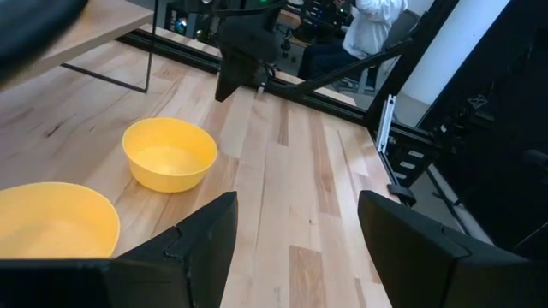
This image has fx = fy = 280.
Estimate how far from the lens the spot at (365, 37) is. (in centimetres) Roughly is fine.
202
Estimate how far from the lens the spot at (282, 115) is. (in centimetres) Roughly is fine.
64
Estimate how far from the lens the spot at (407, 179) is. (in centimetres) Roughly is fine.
85
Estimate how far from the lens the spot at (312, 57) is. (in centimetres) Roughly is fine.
216
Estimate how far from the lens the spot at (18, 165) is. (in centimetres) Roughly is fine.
32
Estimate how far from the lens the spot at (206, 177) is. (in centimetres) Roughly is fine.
41
